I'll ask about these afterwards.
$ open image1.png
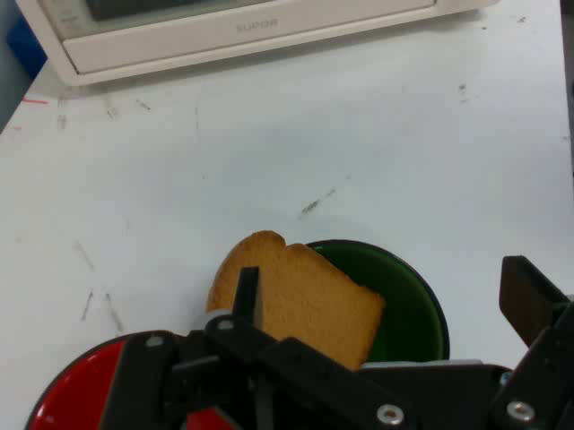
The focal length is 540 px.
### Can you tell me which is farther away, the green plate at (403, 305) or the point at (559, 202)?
point at (559, 202)

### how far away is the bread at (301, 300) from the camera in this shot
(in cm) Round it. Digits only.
41

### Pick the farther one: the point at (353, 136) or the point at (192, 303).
point at (353, 136)

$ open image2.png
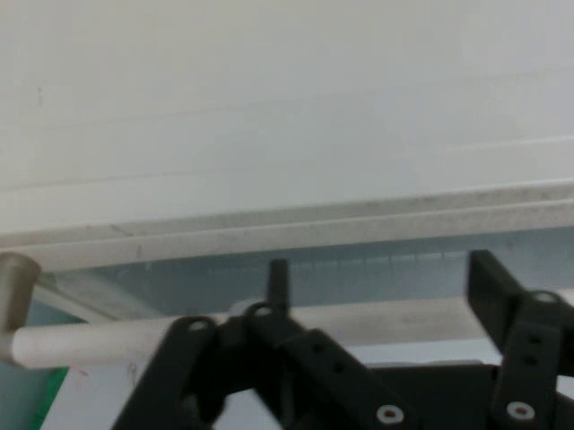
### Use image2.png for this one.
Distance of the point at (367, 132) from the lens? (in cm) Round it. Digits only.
25

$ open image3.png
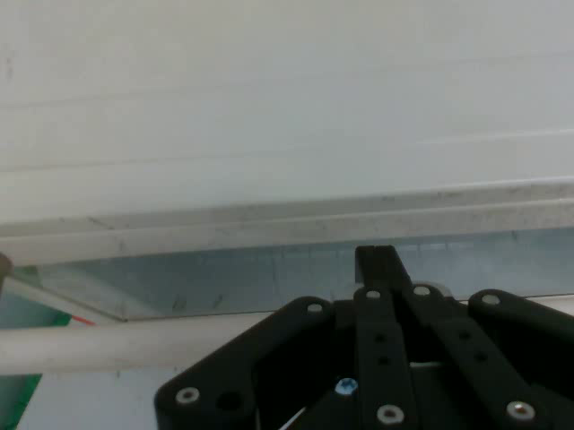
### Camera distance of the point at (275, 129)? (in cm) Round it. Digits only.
22

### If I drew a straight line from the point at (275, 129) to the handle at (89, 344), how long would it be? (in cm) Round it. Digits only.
11

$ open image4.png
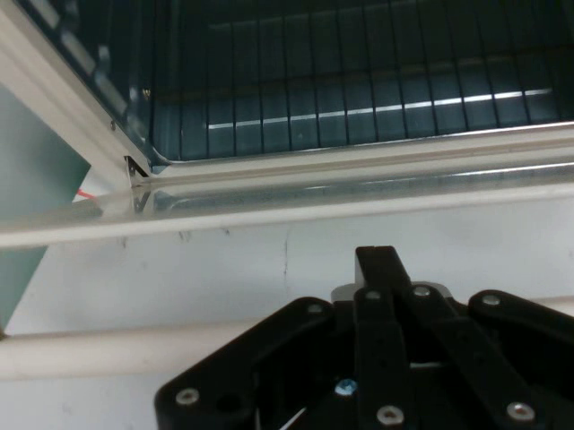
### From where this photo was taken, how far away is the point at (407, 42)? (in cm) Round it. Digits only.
50

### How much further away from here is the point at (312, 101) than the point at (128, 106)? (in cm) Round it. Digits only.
8

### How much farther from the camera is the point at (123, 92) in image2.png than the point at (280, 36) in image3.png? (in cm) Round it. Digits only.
4

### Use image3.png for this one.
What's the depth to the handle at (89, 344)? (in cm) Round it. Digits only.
22

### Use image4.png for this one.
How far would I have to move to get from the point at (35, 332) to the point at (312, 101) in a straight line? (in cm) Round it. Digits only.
32

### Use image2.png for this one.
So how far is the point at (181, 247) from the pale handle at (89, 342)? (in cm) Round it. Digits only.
6

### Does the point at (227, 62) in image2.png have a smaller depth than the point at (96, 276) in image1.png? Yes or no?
yes

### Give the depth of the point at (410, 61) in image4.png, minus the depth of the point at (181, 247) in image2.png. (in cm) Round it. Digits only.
23

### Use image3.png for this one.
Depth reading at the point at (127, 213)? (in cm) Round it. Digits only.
21

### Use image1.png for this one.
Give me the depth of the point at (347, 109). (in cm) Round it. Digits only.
59

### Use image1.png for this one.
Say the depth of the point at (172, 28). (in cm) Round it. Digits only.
57

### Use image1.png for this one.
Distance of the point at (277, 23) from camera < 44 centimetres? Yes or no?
no

